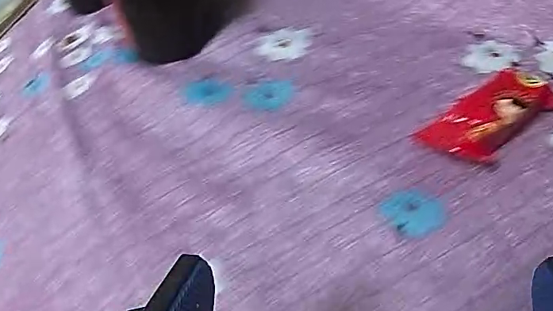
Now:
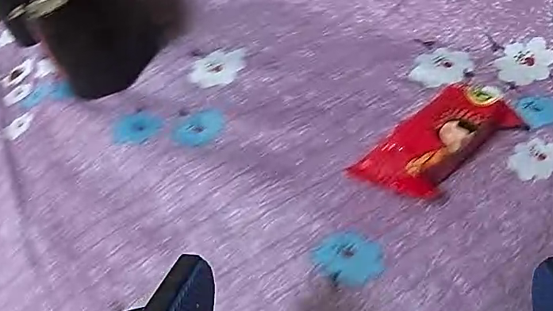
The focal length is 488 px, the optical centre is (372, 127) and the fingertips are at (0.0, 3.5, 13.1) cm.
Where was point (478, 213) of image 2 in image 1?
[525, 179]
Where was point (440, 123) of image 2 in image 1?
[495, 99]
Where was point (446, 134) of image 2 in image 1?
[501, 109]
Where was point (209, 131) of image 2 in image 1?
[279, 98]
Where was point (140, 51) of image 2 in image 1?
[205, 24]
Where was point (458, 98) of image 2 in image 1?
[510, 81]
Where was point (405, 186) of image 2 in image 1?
[464, 151]
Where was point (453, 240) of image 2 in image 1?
[504, 201]
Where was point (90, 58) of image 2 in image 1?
[156, 27]
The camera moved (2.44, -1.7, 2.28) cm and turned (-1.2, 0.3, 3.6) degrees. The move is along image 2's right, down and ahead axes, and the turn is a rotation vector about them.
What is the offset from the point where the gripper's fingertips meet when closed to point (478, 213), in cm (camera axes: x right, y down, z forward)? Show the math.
Same point in image 1: (525, 179)
Lens distortion: small
Without the rotation = (525, 179) rotated by (1.2, -0.3, -3.6) degrees = (525, 159)
Shift in y = 159 - 213 = -54 px
Pixels from centre = 159 - 127 = 32 px
Depth = (focal length · move down - pixels from centre · move ahead) / shift = (488 · (-1.7) - 32 · 2.28) / (-54) = (-829.6 - 72.96) / (-54) = -902.56 / (-54) = 16.7 cm
Right of the camera = (x - centre x) · depth / focal length = (478 - 372) · 16.7 / 488 = 3.6 cm
Down from the camera = (y - centre y) · depth / focal length = (213 - 127) · 16.7 / 488 = 2.9 cm
Offset = (right, down, depth) - fingertips = (3.6, 2.9, 16.7) - (0.0, 3.5, 13.1) = (3.6, -0.6, 3.6) cm
Would closing now pinch that exact spot? no
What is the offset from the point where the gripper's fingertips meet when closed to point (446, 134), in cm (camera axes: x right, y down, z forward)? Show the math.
Same point in image 1: (501, 109)
Lens distortion: small
Without the rotation = (501, 109) rotated by (1.2, -0.3, -3.6) degrees = (497, 91)
Shift in x = 497 - 446 = 51 px
Pixels from centre = 497 - 372 = 125 px
Depth = (focal length · move right - pixels from centre · move ahead) / shift = (488 · 2.44 - 125 · 2.28) / 51 = (1190.72 - 285) / 51 = 905.72 / 51 = 17.8 cm
Right of the camera = (x - centre x) · depth / focal length = (446 - 372) · 17.8 / 488 = 2.7 cm
Down from the camera = (y - centre y) · depth / focal length = (134 - 127) · 17.8 / 488 = 0.3 cm
Offset = (right, down, depth) - fingertips = (2.7, 0.3, 17.8) - (0.0, 3.5, 13.1) = (2.7, -3.2, 4.7) cm
Would closing now pinch that exact spot? no
